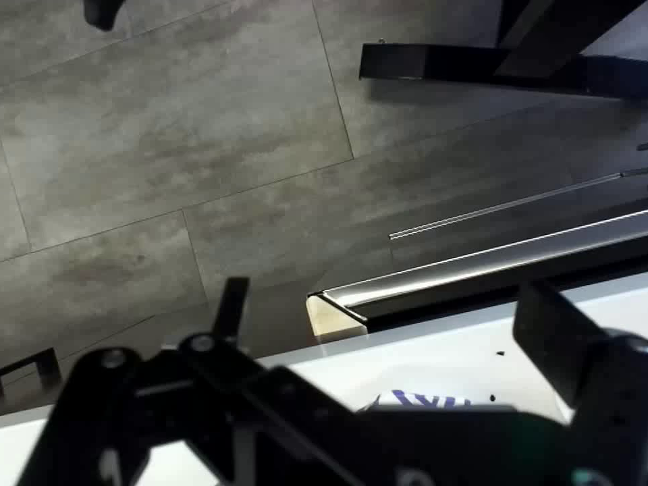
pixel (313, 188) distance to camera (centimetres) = 122.3
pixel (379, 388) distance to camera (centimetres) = 36.1
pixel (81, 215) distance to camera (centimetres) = 130.4
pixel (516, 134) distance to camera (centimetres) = 116.5
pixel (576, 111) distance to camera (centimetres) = 114.9
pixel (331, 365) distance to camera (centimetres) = 36.5
